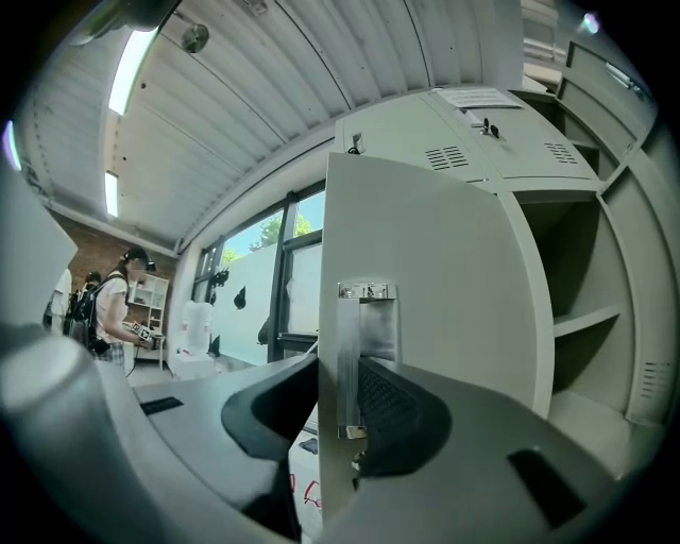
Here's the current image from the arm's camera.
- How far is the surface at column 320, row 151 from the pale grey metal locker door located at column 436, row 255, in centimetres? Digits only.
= 154.3
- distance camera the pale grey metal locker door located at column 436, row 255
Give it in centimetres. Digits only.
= 12.6
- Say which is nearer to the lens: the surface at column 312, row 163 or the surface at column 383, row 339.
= surface at column 383, row 339
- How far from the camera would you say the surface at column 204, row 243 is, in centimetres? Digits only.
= 262.1
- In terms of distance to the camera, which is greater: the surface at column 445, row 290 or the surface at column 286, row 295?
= surface at column 286, row 295
